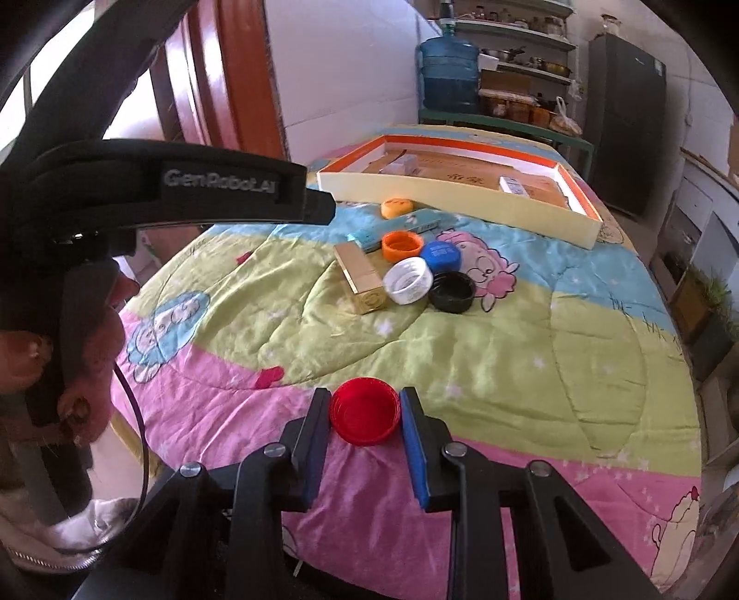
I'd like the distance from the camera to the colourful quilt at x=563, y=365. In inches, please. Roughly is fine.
5 in

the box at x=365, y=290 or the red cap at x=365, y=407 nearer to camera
the red cap

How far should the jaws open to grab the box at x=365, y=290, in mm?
20 mm

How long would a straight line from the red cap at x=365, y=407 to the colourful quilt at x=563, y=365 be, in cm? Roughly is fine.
11 cm

